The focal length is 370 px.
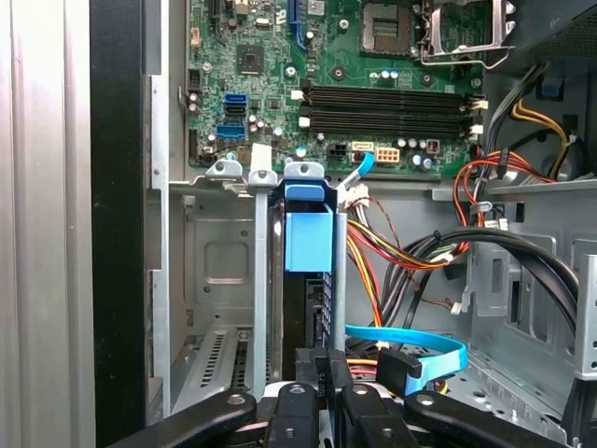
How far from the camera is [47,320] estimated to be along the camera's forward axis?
0.31 meters

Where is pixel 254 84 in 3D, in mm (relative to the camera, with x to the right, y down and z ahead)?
(-36, -118, 300)

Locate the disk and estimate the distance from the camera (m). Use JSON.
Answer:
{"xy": [307, 271], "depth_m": 0.166}

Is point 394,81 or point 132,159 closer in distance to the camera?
point 132,159

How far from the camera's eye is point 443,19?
31.1cm

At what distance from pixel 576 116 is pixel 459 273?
18.4cm

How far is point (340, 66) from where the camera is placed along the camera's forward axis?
30.6 centimetres

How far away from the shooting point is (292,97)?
28.5 centimetres

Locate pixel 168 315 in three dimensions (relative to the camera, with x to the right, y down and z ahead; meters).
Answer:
(-0.054, 0.036, 0.152)

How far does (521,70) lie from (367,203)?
0.18 m

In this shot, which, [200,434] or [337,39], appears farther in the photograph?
[337,39]

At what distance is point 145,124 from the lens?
0.14m

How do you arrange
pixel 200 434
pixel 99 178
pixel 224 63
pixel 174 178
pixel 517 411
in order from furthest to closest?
pixel 224 63
pixel 174 178
pixel 517 411
pixel 99 178
pixel 200 434

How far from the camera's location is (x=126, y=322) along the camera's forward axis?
5.60 inches

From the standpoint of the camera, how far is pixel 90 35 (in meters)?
0.14

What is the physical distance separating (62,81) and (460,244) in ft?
1.14

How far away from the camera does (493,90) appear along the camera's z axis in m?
0.33

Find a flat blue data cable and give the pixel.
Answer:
(410,341)

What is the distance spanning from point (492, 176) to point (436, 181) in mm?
46
